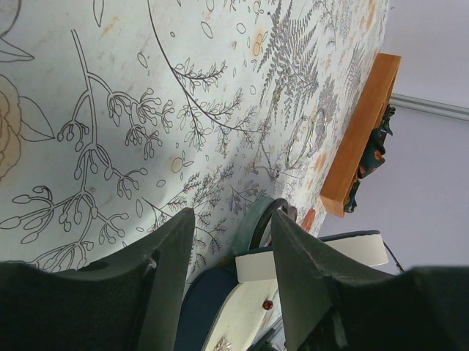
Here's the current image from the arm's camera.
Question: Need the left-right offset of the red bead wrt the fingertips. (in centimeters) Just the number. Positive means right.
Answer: 3.9

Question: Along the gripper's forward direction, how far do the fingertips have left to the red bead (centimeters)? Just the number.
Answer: 1.3

